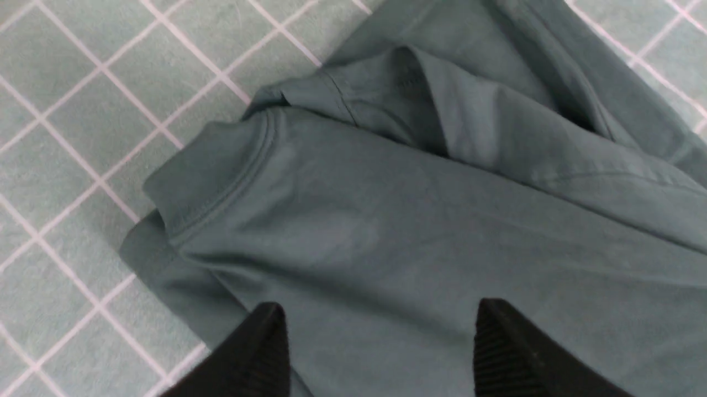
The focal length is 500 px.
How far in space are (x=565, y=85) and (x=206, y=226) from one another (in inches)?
7.26

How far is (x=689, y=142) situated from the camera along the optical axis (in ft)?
0.80

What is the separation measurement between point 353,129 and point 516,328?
0.517ft

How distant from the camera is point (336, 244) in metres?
0.23

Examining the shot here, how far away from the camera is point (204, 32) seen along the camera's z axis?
0.808 ft

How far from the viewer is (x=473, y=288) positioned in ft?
0.75

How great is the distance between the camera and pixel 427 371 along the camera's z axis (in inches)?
8.69

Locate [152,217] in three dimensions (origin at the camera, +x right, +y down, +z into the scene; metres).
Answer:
(-0.097, 0.005, 0.229)

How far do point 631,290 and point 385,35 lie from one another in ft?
0.55

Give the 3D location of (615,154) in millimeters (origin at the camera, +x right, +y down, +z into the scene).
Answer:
(120, -25, 241)

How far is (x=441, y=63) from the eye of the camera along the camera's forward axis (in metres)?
0.24

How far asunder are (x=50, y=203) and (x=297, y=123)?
0.388 feet

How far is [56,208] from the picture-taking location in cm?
23.0

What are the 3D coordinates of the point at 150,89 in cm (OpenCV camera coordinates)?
(-10.2, -5.7, 24.1)

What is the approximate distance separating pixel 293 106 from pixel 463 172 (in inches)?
3.44

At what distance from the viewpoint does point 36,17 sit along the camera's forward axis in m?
0.25

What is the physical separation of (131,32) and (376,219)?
0.495 feet

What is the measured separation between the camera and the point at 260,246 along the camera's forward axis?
0.23 meters
